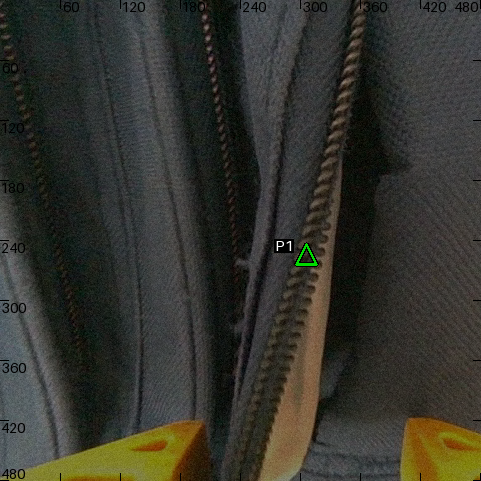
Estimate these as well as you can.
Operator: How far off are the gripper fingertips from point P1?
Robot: 1.5 inches.
